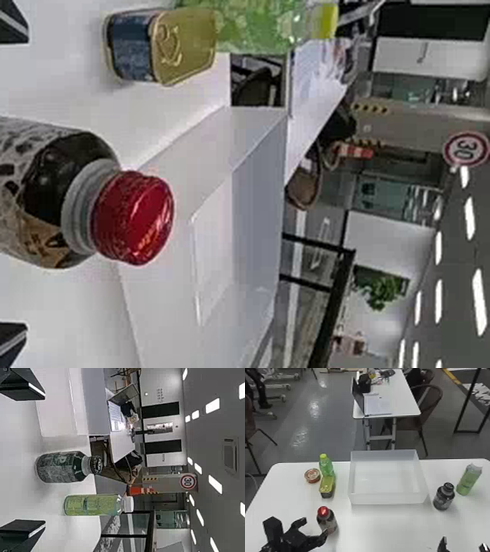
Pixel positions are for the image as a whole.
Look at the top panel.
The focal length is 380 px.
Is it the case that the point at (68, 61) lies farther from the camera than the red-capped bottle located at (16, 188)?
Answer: yes
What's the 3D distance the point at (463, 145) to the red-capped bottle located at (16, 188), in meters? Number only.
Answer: 5.237
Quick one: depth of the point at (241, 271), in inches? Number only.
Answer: 26.1
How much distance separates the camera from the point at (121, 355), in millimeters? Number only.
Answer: 404
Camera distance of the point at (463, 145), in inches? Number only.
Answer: 182.9
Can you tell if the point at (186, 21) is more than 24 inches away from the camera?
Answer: no
